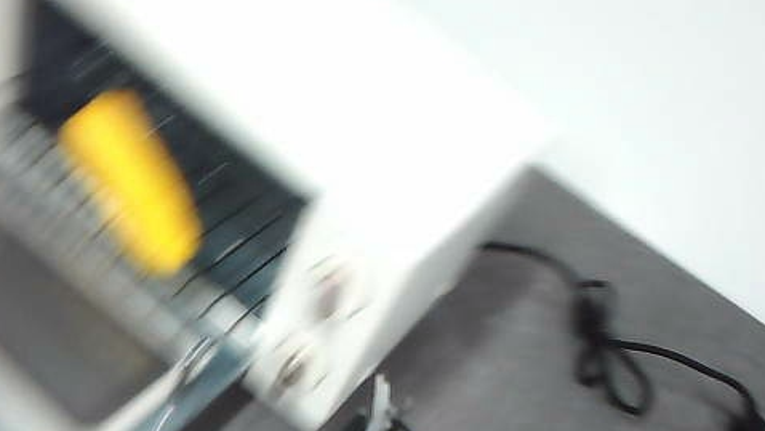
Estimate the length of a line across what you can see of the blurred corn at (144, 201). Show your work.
Physical span ≈ 13.0 cm
Opposite edges: (88, 103), (182, 268)
Span in the image = √((182 - 88)² + (268 - 103)²) = 190 px
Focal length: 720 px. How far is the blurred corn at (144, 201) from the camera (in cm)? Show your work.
Distance = focal length · physical span / span in the image = 720 · 13.0 / 190 = 49.3 cm
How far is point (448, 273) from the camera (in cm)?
54.2
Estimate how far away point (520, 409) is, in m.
0.619
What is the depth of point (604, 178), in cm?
85.9
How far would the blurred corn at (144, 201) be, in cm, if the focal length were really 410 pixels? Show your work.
Distance = focal length · physical span / span in the image = 410 · 13.0 / 190 = 28.1 cm
